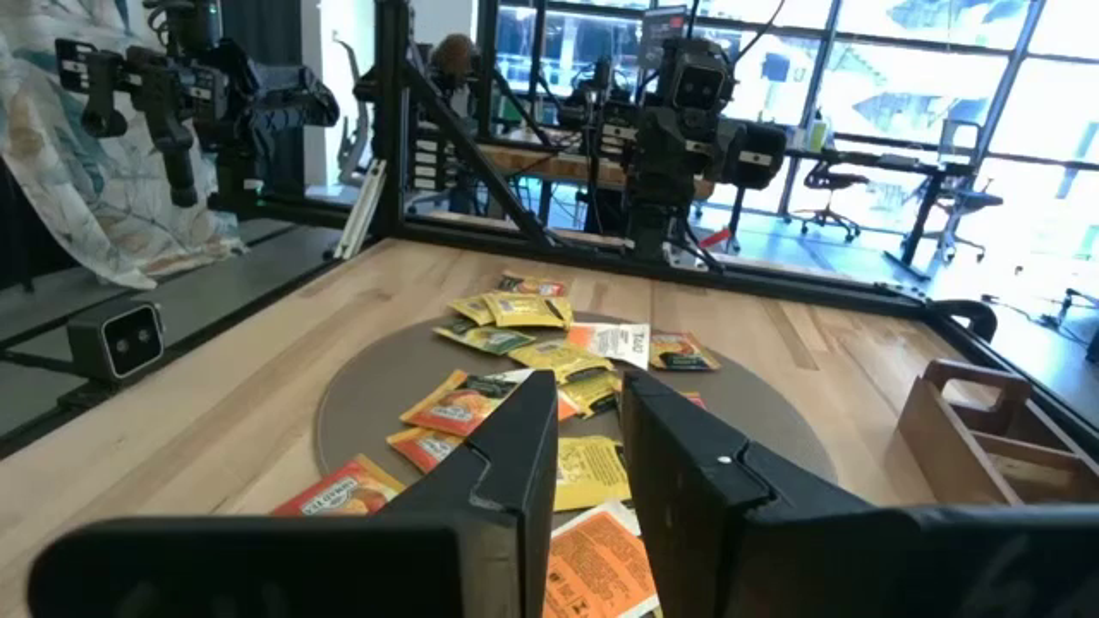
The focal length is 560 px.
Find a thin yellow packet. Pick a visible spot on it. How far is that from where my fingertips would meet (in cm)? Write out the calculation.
Where the fingertips would meet: pixel (600, 402), depth ≈ 10.9 cm
Thin yellow packet: pixel (521, 309), depth ≈ 56.0 cm
Forward = object depth − fingertip depth = 56.0 − 10.9 = 45.1 cm
Right of the fingertips ≈ -3.5 cm
Down from the fingertips ≈ -1.6 cm
Distance = √(forward² + right² + down²) = √(45.1² + (-3.5)² + (-1.6)²) = 45.3 cm
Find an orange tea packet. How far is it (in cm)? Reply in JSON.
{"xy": [425, 445], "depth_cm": 36.3}
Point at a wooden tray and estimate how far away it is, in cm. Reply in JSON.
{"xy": [1036, 464], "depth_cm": 36.6}
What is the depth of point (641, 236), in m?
0.742
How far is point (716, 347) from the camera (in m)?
0.568
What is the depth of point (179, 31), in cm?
65.4
